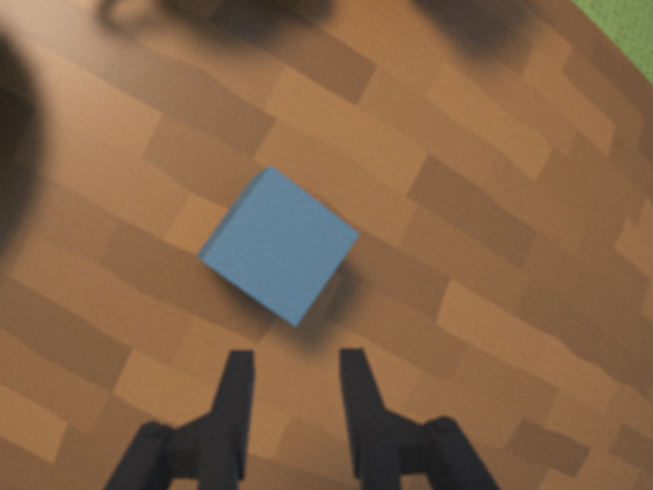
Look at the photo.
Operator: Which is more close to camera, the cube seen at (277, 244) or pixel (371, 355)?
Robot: cube seen at (277, 244)
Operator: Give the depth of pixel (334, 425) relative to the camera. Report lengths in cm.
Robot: 31.0
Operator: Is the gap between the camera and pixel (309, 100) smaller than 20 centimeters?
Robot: no
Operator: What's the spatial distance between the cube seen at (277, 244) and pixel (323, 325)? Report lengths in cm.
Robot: 8.7
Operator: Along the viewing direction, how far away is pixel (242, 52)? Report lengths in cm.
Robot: 28.5
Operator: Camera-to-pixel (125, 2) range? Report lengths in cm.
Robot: 26.2
